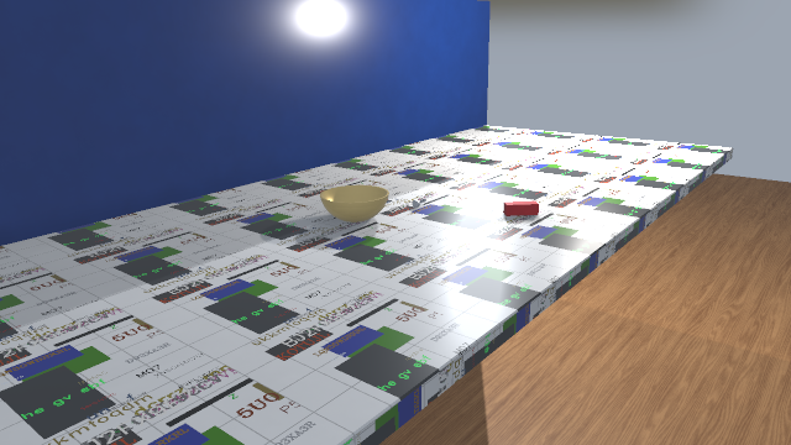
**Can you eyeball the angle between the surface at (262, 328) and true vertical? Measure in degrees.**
90

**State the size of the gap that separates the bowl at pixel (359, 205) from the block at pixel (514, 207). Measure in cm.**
19.8

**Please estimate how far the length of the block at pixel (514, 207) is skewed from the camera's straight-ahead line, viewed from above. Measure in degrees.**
87

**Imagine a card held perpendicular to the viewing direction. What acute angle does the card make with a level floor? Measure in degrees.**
72

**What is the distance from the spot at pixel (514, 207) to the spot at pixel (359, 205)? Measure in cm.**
26.5

